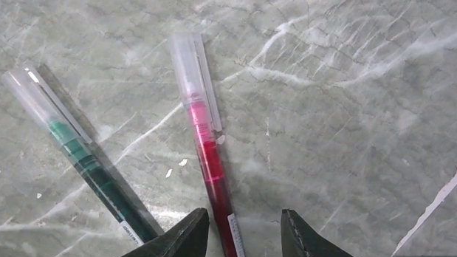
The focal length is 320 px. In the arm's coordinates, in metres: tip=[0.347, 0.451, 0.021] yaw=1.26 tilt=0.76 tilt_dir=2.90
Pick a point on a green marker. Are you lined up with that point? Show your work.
Green marker: pixel (41, 103)
Going straight down, the gripper lands at: (246, 212)
Error right in the picture ≈ -0.094 m
Error up in the picture ≈ 0.052 m
Picture right, in the arm's axes = (cos(yaw), sin(yaw)) = (cos(1.26), sin(1.26)) = (0.306, 0.952)
Picture up, in the arm's axes = (-sin(yaw), cos(yaw)) = (-0.952, 0.306)
Move = error right × picture right + error up × picture up = -0.094 × (0.306, 0.952) + 0.052 × (-0.952, 0.306) = (-0.078, -0.074) m
New position = tip + move = (0.347, 0.451) + (-0.078, -0.074) = (0.269, 0.377) m
Length of the move = √((-0.078)² + (-0.074)²) = 0.108 m
Lined up (within 0.02 m)? 0.108 ≥ 0.02, so no
